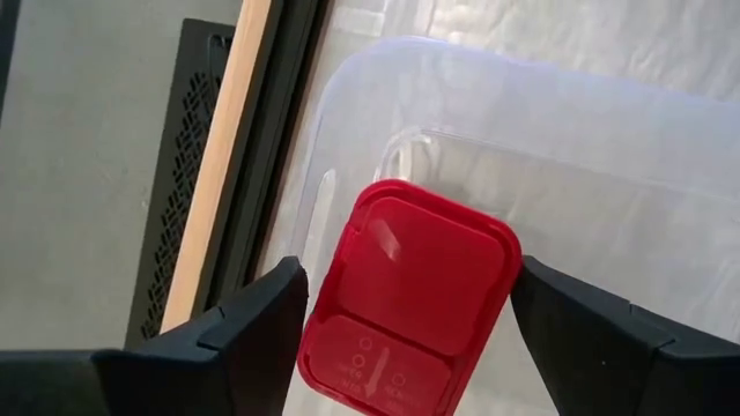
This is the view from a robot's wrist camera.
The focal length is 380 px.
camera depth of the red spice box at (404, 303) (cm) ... 9.2
